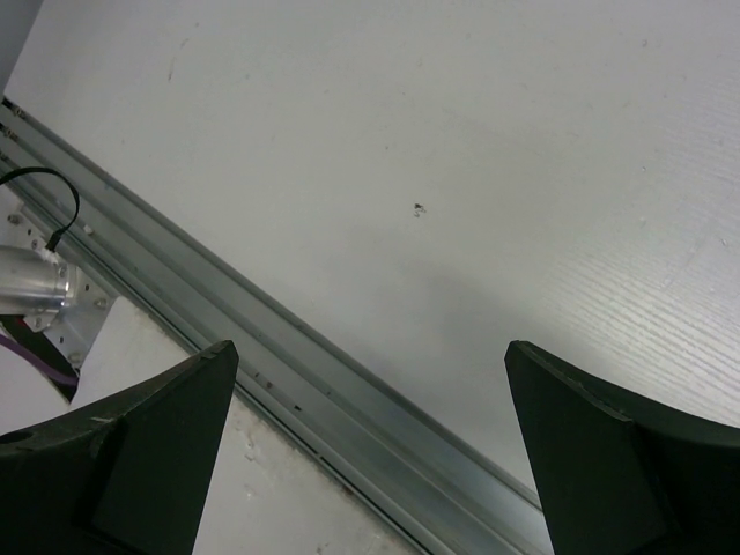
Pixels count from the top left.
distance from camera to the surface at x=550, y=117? ~28.8 centimetres
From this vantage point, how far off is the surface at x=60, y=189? ~49.3 centimetres
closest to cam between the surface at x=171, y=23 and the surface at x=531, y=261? the surface at x=531, y=261
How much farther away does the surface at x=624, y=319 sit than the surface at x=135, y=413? ~16.9 centimetres
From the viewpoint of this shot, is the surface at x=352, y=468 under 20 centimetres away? no
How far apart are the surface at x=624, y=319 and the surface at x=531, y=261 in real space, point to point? ~6.2 centimetres
